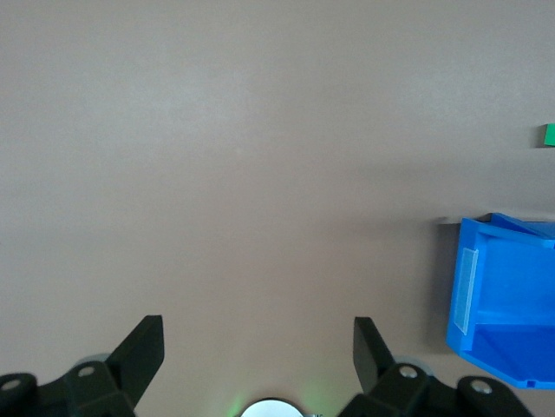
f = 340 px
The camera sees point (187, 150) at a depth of 57.5 cm.
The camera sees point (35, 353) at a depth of 68.0 cm.
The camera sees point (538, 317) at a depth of 61.8 cm.
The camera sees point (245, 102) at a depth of 55.4 cm.
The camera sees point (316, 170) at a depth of 57.2 cm.
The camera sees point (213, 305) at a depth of 63.9 cm.
